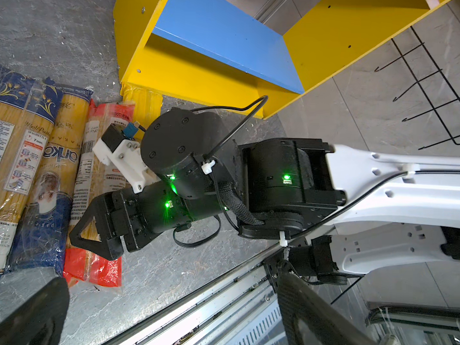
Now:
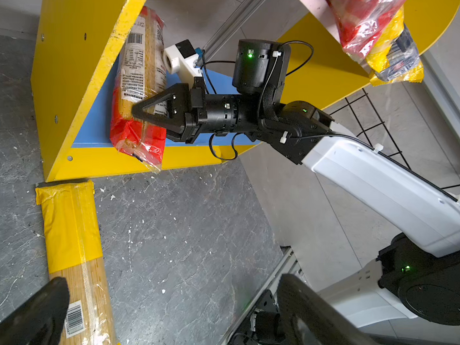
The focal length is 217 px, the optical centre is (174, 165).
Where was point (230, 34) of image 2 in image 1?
[281, 2]
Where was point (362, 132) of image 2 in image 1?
[416, 83]
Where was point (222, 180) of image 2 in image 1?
[263, 133]
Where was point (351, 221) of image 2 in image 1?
hidden
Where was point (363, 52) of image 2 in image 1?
out of view
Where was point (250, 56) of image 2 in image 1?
moved
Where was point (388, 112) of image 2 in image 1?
[446, 61]
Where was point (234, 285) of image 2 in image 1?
hidden
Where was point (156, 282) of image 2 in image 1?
hidden
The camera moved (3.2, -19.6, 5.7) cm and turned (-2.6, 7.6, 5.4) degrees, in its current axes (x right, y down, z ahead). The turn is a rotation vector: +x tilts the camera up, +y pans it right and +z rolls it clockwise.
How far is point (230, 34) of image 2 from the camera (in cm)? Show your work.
Same point in image 1: (281, 2)
Lens distortion: small, but non-square pixels can throw off triangulation
Estimated depth: about 75.8 cm
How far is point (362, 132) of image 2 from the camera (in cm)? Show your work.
Same point in image 1: (416, 83)
Lens distortion: small, but non-square pixels can throw off triangulation
Estimated depth: about 56.2 cm
